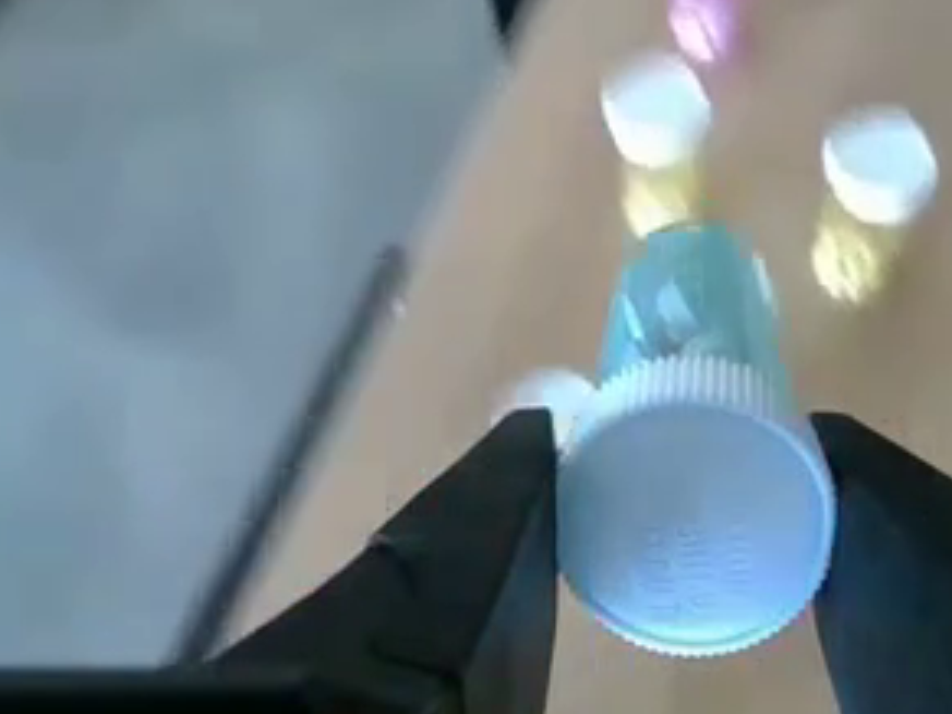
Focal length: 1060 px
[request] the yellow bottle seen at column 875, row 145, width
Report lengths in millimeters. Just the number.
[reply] 24
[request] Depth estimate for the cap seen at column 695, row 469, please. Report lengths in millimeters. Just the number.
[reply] 89
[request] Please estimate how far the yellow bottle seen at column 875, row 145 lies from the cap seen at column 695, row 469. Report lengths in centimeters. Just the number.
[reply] 20.4
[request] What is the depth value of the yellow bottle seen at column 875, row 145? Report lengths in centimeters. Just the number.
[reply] 27.6
